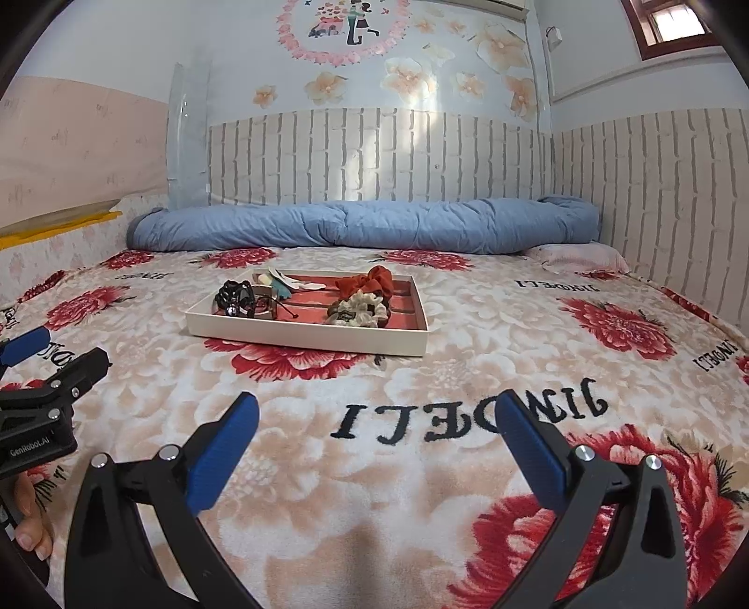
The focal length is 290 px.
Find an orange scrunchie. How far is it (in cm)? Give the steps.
Location: (378, 280)
Opposite edges: (335, 281), (392, 284)
Apparent span = √((392 - 335)² + (284 - 281)²) = 57 px
True span ≈ 10.0 cm
Depth = focal length × true span / apparent span = 290 × 10.0 / 57 = 50.9 cm
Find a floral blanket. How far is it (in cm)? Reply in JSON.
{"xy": [378, 487], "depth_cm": 16.6}
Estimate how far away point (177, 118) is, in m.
1.041
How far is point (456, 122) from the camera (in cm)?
115.8
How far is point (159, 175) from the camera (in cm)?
106.0
